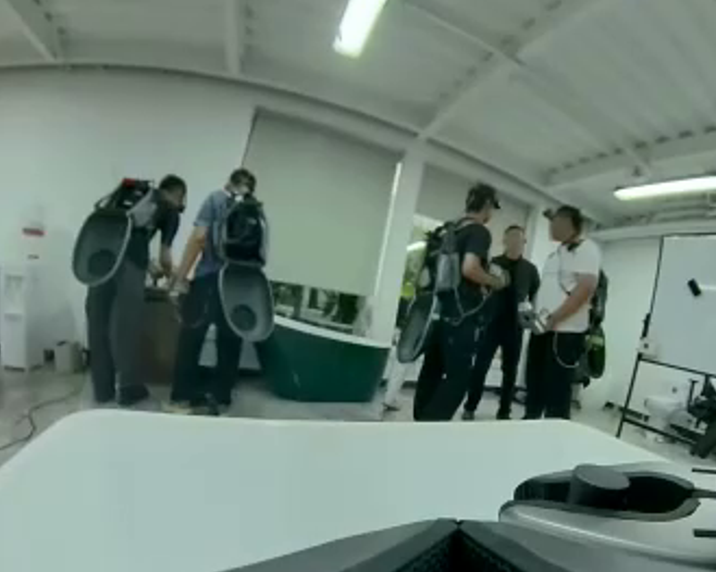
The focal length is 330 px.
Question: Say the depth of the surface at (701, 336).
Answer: 1.275 m.

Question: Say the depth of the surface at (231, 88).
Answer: 3.138 m.

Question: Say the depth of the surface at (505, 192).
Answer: 3.909 m.

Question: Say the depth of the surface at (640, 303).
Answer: 3.420 m.

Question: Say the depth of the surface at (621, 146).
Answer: 2.389 m.

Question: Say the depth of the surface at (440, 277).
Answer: 1.903 m.

